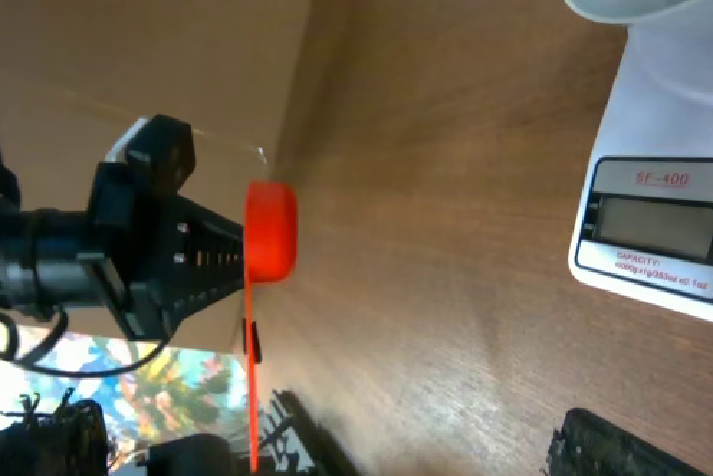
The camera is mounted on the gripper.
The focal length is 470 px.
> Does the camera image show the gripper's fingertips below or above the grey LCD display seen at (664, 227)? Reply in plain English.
In the camera image, the gripper's fingertips are below the grey LCD display seen at (664, 227).
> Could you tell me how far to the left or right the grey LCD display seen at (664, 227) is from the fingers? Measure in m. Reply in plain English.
Laterally, the grey LCD display seen at (664, 227) lies away from the gripper tips by 0.139 m to the right.
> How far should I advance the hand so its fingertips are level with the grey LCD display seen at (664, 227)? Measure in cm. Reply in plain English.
The remaining forward travel before the fingers are even with the grey LCD display seen at (664, 227) is 11.4 cm.
